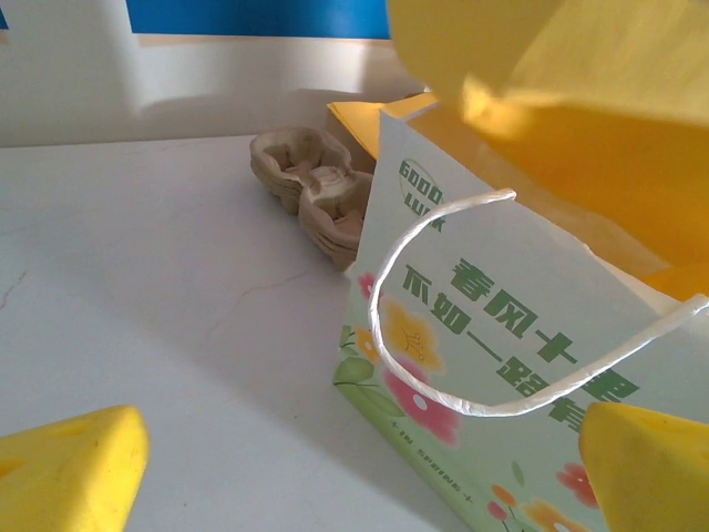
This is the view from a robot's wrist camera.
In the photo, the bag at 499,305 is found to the right of the gripper.
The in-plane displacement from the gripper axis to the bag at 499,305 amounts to 6.2 cm right and 2.8 cm down.
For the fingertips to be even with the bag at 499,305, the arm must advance 9.8 cm.
